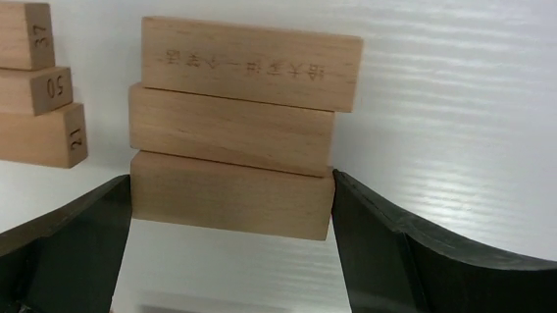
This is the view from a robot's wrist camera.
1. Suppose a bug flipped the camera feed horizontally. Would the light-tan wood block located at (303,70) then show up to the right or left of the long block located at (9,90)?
left
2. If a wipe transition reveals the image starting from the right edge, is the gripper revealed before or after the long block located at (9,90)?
before
